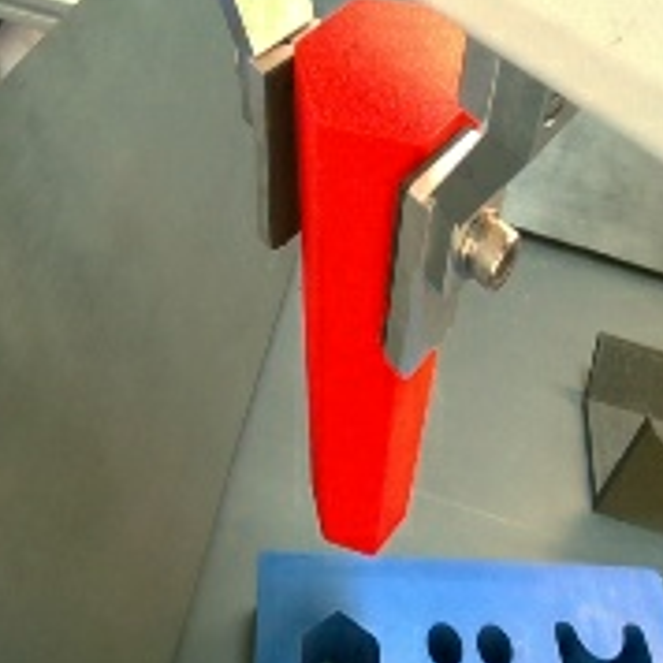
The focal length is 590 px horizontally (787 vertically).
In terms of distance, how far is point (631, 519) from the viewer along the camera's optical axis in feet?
1.328

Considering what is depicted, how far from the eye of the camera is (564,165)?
56.4 cm

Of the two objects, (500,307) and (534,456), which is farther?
(500,307)

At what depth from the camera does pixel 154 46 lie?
40.8cm

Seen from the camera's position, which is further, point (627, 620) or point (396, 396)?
point (627, 620)

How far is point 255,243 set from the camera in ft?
1.504

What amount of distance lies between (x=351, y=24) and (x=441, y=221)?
0.159 feet

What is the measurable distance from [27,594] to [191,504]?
0.355 ft

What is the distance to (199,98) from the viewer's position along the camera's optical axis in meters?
0.438

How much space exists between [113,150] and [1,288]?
0.353 feet

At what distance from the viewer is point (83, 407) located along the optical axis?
0.964 feet

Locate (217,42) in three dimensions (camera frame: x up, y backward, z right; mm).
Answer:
(171, -473, -90)

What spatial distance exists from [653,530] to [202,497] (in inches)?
12.23

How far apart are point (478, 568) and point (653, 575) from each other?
0.104 meters

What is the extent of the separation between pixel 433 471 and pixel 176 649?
193mm

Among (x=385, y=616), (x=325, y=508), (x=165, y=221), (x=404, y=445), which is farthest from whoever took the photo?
(x=165, y=221)

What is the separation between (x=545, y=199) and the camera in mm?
566

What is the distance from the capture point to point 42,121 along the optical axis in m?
0.314

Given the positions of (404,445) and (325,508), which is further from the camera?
(325,508)

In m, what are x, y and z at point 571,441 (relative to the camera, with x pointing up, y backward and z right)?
(-0.063, -0.442, 0.181)

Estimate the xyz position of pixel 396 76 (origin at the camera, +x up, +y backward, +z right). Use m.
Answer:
(0.040, -0.126, 0.014)

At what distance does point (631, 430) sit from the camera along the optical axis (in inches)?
17.59

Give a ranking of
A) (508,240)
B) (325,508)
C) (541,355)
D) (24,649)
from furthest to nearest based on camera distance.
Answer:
(541,355) > (24,649) > (325,508) > (508,240)
